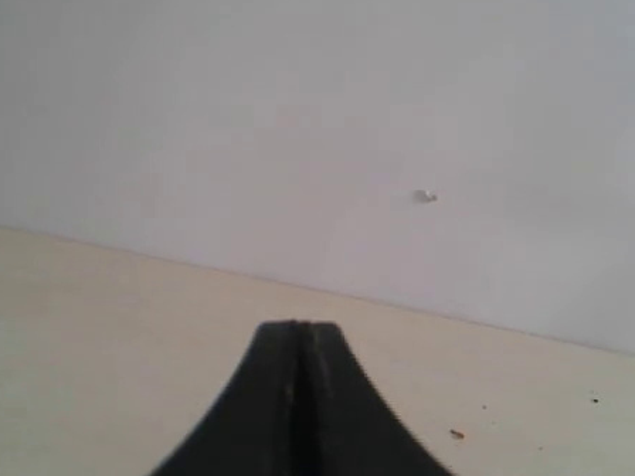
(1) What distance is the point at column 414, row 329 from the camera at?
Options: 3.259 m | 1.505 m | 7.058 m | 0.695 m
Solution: 0.695 m
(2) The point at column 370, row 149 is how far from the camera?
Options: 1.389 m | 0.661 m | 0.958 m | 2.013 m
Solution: 0.661 m
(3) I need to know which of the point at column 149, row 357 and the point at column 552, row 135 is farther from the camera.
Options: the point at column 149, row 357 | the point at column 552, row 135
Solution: the point at column 552, row 135
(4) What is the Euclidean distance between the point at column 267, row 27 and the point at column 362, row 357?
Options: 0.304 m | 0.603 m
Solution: 0.304 m
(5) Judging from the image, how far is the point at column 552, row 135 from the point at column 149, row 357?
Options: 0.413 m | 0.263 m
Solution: 0.413 m
